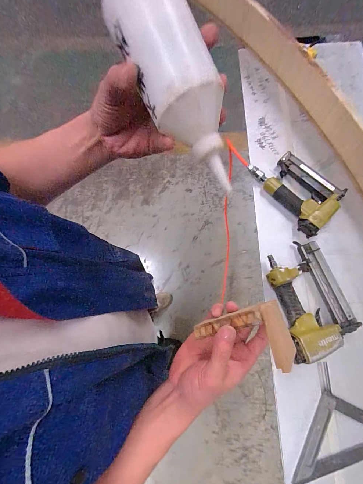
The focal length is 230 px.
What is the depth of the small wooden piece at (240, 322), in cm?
25.1
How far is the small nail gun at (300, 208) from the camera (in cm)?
57.7
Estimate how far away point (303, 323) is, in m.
0.47
